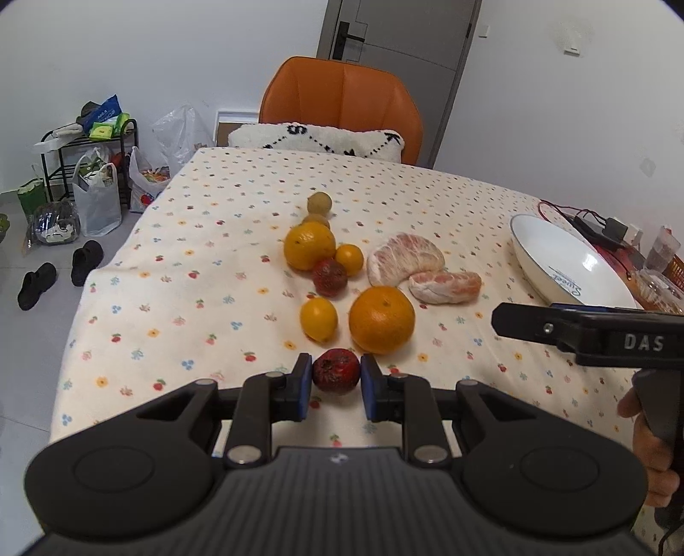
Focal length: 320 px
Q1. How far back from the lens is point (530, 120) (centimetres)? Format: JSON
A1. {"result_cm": 112.5}

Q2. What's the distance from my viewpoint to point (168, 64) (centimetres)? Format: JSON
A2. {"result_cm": 125.0}

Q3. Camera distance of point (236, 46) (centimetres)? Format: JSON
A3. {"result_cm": 129.0}

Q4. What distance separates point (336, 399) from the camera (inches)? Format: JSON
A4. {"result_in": 6.7}

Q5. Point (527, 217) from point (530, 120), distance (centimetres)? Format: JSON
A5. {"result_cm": 119.3}

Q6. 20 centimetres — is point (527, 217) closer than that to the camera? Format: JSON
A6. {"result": false}

